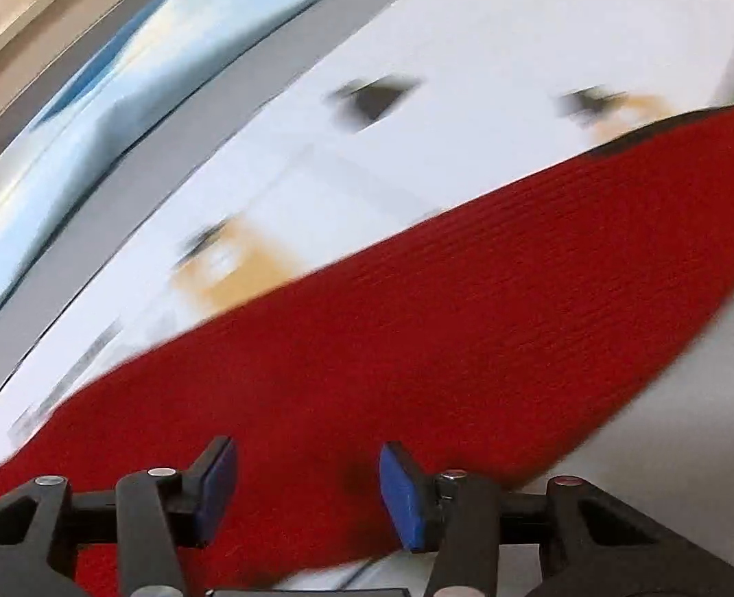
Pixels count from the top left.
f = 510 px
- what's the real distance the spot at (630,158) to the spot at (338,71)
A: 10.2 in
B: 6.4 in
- A: 10.2 in
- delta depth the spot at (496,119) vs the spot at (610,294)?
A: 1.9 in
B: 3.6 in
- B: 3.6 in
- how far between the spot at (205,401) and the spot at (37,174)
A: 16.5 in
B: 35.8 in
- A: 16.5 in
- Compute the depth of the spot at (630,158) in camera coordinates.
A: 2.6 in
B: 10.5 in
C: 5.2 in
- B: 10.5 in
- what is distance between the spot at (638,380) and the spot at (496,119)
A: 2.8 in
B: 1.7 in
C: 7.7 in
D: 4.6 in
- C: 7.7 in
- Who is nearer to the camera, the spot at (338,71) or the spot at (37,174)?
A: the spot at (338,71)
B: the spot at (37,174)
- A: the spot at (338,71)
